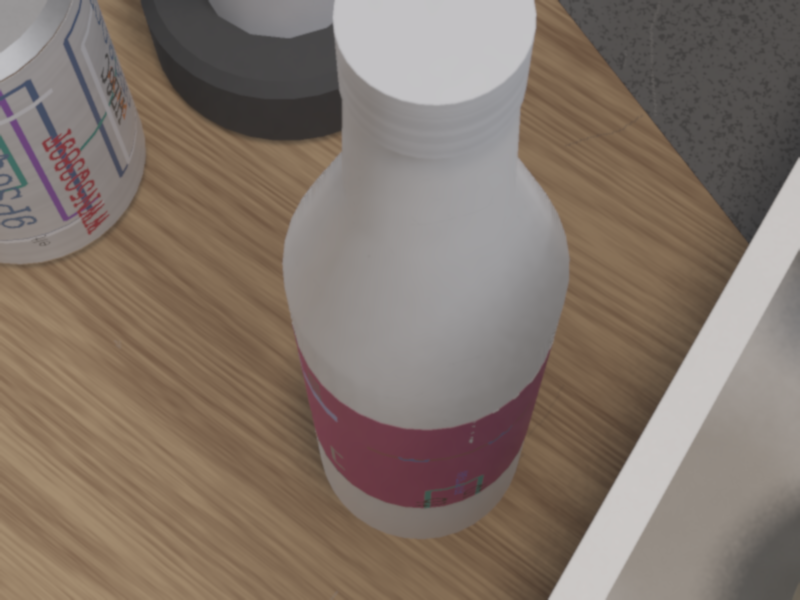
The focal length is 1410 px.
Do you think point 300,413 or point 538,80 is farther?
point 538,80

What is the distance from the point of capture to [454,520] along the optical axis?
397 mm

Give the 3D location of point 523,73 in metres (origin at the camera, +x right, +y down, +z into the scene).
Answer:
(0.018, -0.034, 0.211)

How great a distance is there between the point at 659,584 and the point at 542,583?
3.3 cm

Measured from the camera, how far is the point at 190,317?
43.9 cm

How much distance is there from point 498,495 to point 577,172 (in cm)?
11.4

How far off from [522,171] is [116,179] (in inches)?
7.70

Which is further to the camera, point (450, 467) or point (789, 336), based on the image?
point (789, 336)

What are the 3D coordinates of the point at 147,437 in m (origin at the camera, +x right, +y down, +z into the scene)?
(-0.076, 0.041, 0.425)

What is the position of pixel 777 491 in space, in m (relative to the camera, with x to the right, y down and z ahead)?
(0.111, 0.056, 0.414)

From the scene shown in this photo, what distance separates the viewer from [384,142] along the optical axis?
21.9 cm

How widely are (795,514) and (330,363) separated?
186 mm

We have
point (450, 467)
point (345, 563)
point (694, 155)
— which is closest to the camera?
point (450, 467)

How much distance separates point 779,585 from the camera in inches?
15.91

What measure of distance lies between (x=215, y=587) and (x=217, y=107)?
149 mm

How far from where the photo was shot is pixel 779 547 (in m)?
0.408

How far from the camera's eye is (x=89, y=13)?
374 millimetres

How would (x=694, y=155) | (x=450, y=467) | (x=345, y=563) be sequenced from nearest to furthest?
(x=450, y=467), (x=345, y=563), (x=694, y=155)

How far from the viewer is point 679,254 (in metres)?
0.446

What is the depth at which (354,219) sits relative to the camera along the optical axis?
0.839ft

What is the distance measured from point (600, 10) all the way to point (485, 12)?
28.0 cm

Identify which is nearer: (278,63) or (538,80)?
(278,63)

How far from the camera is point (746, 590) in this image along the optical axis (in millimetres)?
404
